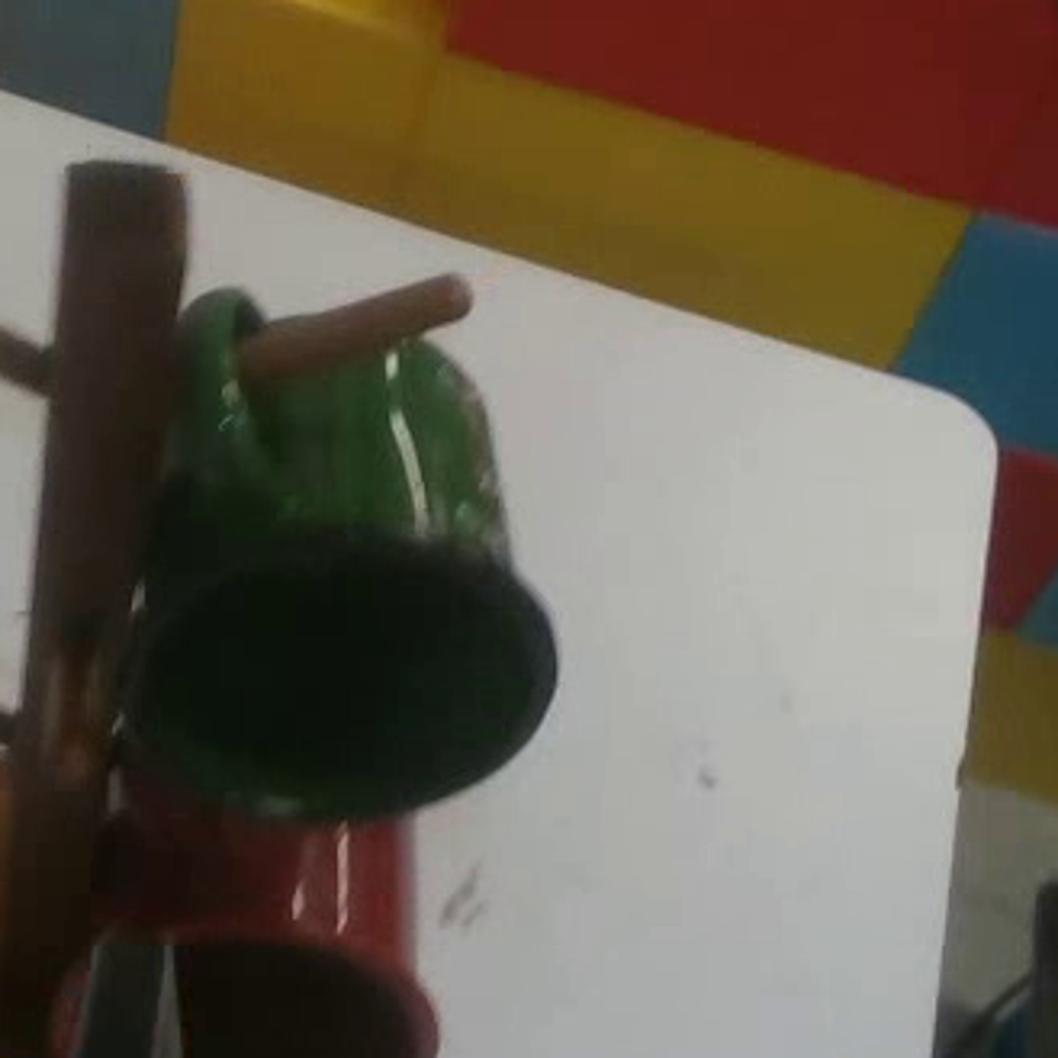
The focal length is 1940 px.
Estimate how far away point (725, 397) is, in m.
0.796
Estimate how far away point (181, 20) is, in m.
1.093
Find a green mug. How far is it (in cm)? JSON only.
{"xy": [348, 654], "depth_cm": 43.9}
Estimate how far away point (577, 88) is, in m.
1.053
